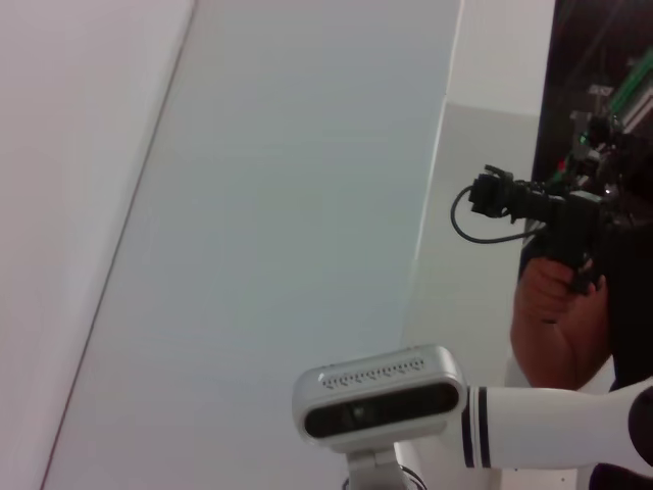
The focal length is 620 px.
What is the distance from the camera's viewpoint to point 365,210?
82.6cm

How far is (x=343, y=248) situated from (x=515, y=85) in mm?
1472

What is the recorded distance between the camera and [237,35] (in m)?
0.902

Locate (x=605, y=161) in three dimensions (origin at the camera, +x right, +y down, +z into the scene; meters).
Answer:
(0.538, -0.162, 1.182)

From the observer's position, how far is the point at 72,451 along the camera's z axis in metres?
0.751

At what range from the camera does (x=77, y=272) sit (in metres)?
0.734

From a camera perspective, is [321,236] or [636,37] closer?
[321,236]

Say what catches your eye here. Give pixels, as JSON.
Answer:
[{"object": "person", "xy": [556, 296]}]

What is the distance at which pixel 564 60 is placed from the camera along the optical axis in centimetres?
470.0

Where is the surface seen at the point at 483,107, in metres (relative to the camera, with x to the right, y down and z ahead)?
(0.530, -0.456, 2.030)

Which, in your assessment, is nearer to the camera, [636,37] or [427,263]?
[427,263]

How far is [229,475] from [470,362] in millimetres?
1242

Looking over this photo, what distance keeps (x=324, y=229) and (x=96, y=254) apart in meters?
0.288

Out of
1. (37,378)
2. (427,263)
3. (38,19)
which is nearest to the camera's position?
(38,19)

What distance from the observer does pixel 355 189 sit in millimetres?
834

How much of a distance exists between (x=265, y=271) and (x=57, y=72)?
332mm

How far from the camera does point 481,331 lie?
1.869m

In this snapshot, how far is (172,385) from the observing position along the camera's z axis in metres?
0.769
